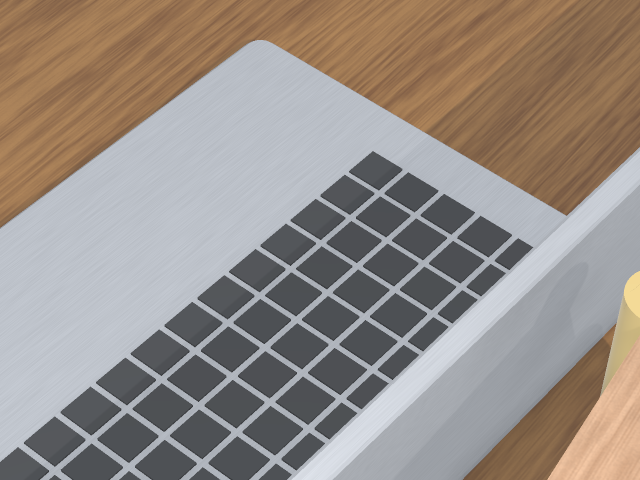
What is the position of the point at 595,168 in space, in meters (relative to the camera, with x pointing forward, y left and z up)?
(0.860, -0.119, 0.031)

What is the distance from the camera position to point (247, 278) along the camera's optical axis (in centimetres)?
79.1

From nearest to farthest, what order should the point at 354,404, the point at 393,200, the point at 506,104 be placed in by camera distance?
1. the point at 354,404
2. the point at 393,200
3. the point at 506,104

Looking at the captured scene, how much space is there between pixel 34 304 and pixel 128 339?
1.63 inches

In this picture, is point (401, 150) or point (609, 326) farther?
point (401, 150)

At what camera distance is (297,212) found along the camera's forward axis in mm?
819

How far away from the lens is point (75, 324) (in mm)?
773

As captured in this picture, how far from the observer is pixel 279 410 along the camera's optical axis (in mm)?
748

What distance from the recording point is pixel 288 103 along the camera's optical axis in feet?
2.833

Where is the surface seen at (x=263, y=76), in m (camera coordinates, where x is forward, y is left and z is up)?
(0.875, 0.025, 0.072)

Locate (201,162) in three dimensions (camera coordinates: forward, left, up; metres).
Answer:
(0.836, 0.050, 0.033)

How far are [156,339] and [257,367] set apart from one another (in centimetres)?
4.1

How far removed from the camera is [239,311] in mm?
781

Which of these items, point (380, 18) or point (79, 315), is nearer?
point (79, 315)

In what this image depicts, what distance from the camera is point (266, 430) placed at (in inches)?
29.12

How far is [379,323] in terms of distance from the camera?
0.779m

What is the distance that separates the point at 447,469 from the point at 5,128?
284 millimetres

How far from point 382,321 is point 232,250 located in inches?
2.76

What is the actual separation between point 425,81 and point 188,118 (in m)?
0.113

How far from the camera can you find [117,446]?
732 millimetres

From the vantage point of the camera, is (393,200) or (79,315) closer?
(79,315)

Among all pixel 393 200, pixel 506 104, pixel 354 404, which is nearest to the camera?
pixel 354 404
